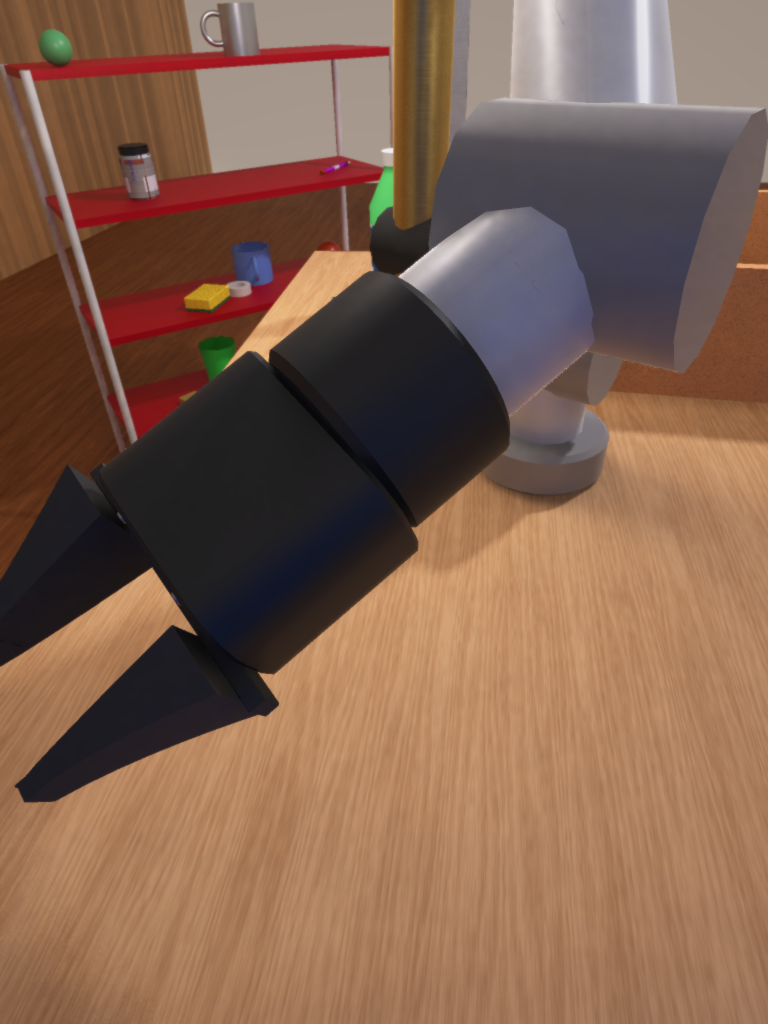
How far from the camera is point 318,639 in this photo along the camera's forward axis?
0.40 metres

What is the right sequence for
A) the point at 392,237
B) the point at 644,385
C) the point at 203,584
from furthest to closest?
the point at 644,385 → the point at 392,237 → the point at 203,584

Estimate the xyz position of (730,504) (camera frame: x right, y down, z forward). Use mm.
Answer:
(256, -6, 492)

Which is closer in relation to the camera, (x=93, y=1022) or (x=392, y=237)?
(x=93, y=1022)

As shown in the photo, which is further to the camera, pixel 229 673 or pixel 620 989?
pixel 620 989

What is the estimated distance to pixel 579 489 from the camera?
50.6cm

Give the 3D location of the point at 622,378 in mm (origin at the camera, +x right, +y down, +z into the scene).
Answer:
(225, -126, 630)

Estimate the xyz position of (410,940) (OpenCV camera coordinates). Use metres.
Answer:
(0.011, 0.173, 0.268)

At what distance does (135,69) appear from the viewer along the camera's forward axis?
1.16 metres

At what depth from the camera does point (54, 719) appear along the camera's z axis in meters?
0.36

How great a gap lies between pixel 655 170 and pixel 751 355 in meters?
0.48

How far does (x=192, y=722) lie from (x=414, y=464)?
99mm

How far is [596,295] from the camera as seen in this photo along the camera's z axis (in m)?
0.20

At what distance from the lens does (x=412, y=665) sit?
1.248 ft

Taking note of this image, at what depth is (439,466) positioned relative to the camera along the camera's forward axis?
19.5 cm

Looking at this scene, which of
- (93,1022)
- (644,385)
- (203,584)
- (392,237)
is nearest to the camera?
(203,584)

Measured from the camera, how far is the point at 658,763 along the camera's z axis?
12.89 inches

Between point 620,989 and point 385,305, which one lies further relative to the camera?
point 620,989

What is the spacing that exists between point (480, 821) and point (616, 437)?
1.215 ft

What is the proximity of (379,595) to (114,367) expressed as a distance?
116.5 cm

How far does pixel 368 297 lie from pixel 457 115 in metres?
2.85

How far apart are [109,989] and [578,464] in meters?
0.41

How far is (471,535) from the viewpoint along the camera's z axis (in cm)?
47.2
